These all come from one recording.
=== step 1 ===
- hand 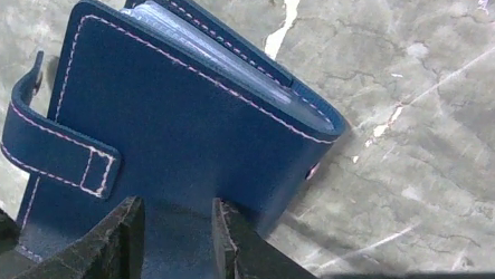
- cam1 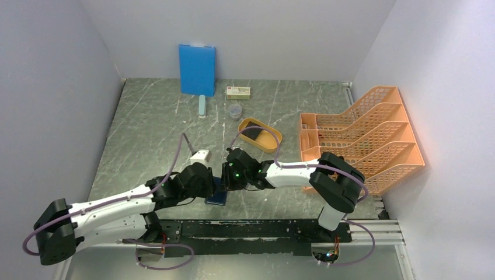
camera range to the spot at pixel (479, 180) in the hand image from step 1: 12.2 cm
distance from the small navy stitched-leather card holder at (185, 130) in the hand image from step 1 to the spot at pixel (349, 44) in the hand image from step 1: 4.9 cm
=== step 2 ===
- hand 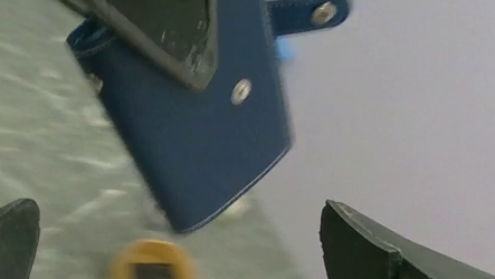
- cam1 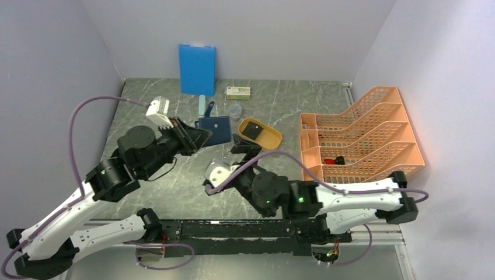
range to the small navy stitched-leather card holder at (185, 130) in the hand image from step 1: 13.5 cm
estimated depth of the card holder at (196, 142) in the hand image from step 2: 19.4 cm
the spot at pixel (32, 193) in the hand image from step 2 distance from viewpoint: 51.5 cm
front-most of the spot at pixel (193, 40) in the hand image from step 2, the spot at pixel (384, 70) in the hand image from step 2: The spot at pixel (193, 40) in the hand image from step 2
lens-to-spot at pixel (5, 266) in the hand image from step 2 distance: 11.7 cm
